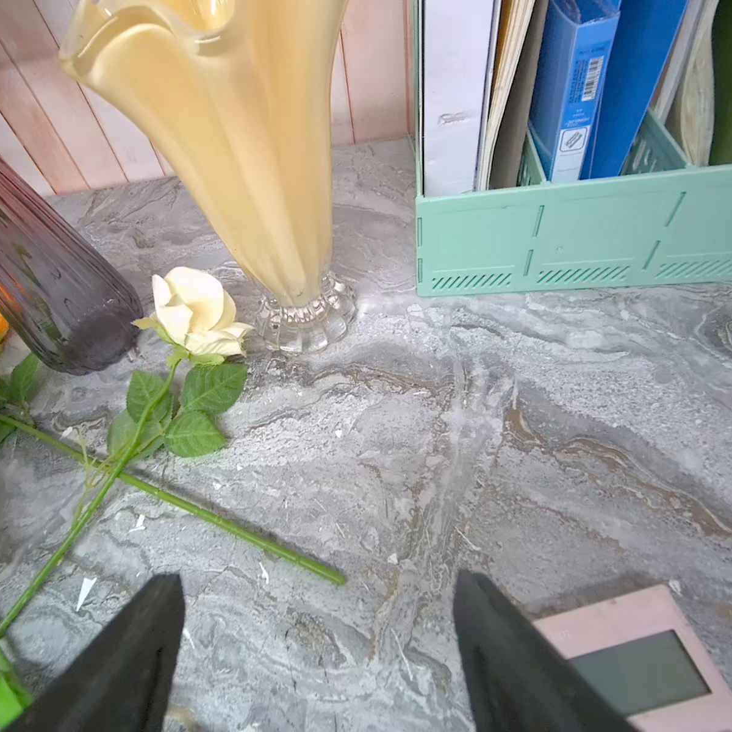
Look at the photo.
Q: gripper right or left of the pale yellow vase seen at (216, 72)?
Options: right | left
A: right
Q: Is the cream bloom seen at (192, 303) a place that the pale yellow vase seen at (216, 72) reaches by moving closer to the camera or farther from the camera?
Options: closer | farther
A: farther
Q: To sit in the horizontal centre of the image, should the cream bloom seen at (192, 303) move right or left?
Options: right | left
A: right
Q: In the camera's frame, what displacement brings the pale yellow vase seen at (216, 72) to where the green stem seen at (37, 433) is? Give left/right, up/down and forward/back.
Options: right: 0.205 meters, then up: 0.171 meters, then forward: 0.188 meters | left: 0.205 meters, then down: 0.171 meters, then forward: 0.188 meters | left: 0.205 meters, then up: 0.171 meters, then forward: 0.188 meters | right: 0.205 meters, then down: 0.171 meters, then forward: 0.188 meters
A: left: 0.205 meters, then down: 0.171 meters, then forward: 0.188 meters
Q: From the camera's point of view, does the pale yellow vase seen at (216, 72) need to move closer or farther to get to the mint-green file holder seen at (501, 232)?
Options: closer | farther
A: farther
Q: Toward which side of the frame must the mint-green file holder seen at (501, 232) be moved to get to the pale yellow vase seen at (216, 72)? Say left or right.
Options: right | left
A: left
